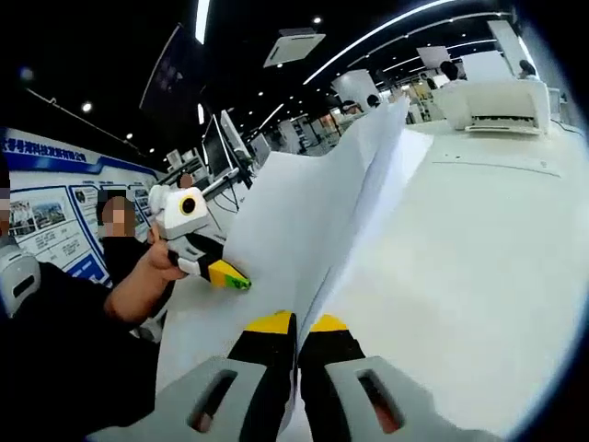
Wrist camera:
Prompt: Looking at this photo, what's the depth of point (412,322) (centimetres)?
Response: 10.2 cm

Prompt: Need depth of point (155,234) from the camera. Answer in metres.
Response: 0.239 m

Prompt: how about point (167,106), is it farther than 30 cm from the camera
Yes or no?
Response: Yes

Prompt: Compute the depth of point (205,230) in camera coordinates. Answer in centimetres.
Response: 27.0 cm

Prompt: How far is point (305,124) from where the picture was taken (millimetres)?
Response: 5007 mm

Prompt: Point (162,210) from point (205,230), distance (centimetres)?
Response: 7.5 cm

